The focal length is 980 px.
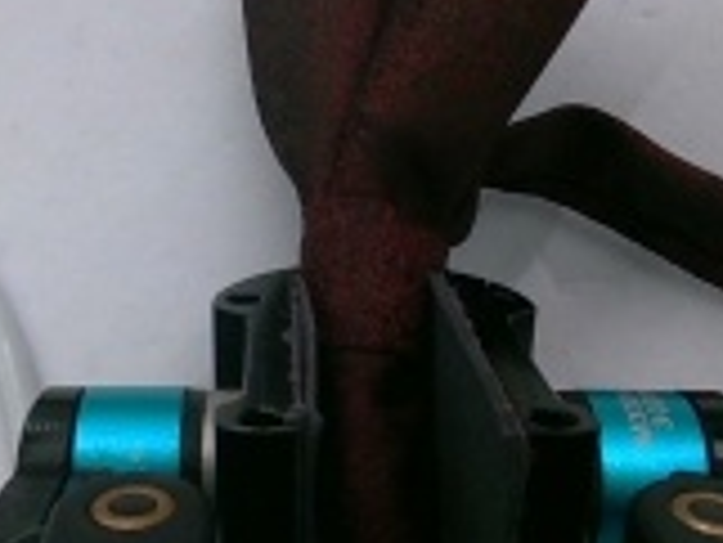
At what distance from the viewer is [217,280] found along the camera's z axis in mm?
131

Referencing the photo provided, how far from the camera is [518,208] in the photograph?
119 millimetres

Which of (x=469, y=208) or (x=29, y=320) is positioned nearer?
(x=469, y=208)

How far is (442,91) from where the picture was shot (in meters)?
0.092

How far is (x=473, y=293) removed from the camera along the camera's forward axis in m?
0.095

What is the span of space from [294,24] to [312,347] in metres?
0.038

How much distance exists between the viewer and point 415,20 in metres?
0.093

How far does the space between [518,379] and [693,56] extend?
0.066m

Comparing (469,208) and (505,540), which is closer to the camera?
(505,540)

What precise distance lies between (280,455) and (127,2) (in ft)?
0.327

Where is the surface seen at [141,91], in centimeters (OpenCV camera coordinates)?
(-3.3, -2.7, 14.4)

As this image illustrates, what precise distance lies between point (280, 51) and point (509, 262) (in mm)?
36

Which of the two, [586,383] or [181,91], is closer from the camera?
[586,383]

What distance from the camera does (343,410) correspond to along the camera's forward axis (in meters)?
0.090

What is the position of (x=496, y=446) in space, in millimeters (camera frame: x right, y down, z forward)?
(10, 13, 73)

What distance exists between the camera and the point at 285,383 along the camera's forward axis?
0.079m

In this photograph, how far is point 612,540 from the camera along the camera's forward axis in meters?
0.075
